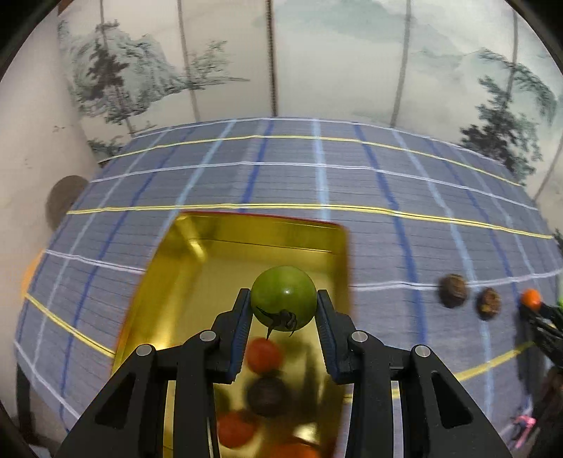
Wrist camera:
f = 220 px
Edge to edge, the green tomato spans 3.4 centimetres.
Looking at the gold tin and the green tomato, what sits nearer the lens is the green tomato.
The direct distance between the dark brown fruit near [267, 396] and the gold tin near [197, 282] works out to 13.5 centimetres.
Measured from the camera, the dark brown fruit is 12.6 centimetres away.
